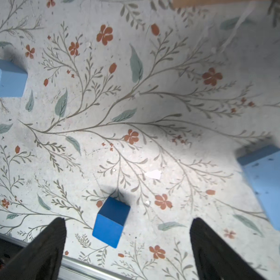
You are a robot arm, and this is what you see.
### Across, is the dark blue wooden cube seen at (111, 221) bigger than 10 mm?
Yes.

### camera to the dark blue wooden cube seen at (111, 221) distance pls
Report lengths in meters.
0.159

